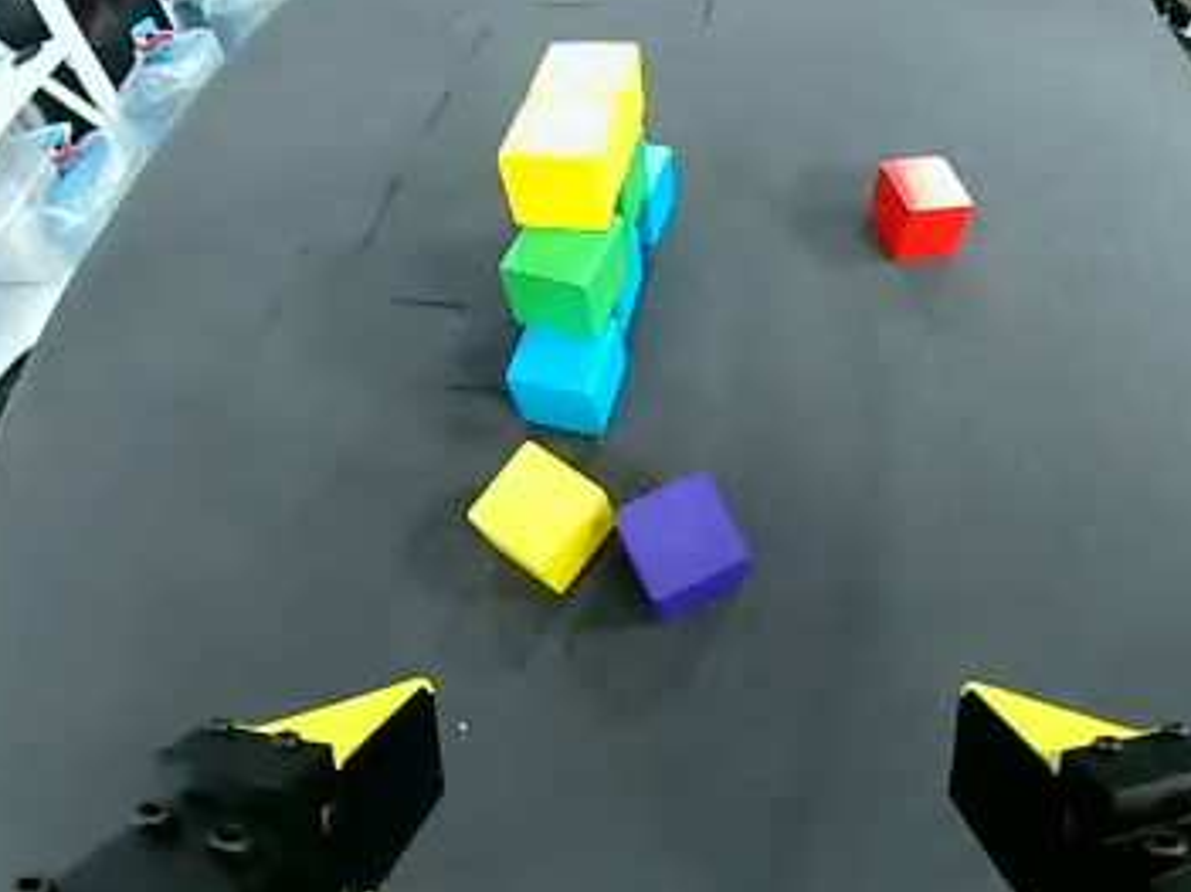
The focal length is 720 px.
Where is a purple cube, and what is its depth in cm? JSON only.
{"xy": [687, 551], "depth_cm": 19.8}
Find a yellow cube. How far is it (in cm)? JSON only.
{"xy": [544, 517], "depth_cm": 20.3}
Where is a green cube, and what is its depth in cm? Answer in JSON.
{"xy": [568, 279], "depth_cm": 20.4}
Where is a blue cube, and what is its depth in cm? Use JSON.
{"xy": [568, 381], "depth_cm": 22.2}
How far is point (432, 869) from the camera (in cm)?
18.0
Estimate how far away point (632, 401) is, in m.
0.253
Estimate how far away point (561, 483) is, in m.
0.208
